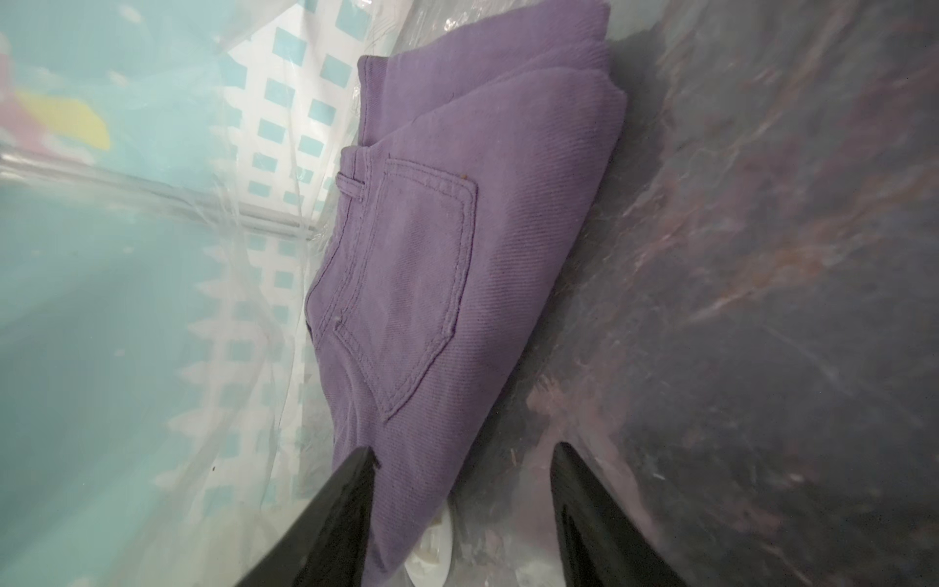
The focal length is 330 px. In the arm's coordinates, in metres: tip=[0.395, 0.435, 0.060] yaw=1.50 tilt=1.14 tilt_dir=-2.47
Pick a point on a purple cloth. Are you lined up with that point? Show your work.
Purple cloth: pixel (467, 182)
Where the gripper would land, going straight down: (566, 454)
Gap right in the image ≈ -0.018 m
Gap up in the image ≈ 0.102 m
Image right, in the arm's axes = (cos(yaw), sin(yaw)) = (cos(1.50), sin(1.50)) = (0.071, 0.997)
Image up, in the arm's axes = (-sin(yaw), cos(yaw)) = (-0.997, 0.071)
Move = gap right × image right + gap up × image up = -0.018 × (0.071, 0.997) + 0.102 × (-0.997, 0.071) = (-0.103, -0.011) m
New position = tip + move = (0.395, 0.435) + (-0.103, -0.011) = (0.292, 0.424) m
Distance to move = √((-0.103)² + (-0.011)²) = 0.104 m
Lined up (within 0.02 m)? 0.104 ≥ 0.02, so no
